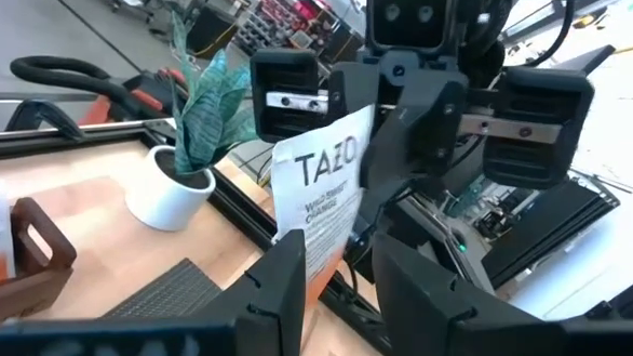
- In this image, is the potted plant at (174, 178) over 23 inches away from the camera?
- no
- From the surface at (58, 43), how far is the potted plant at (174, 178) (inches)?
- 110 inches
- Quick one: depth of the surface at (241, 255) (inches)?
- 21 inches
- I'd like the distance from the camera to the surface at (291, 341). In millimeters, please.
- 75 millimeters
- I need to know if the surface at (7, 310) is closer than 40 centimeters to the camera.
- yes
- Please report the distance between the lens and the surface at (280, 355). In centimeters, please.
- 6 centimeters
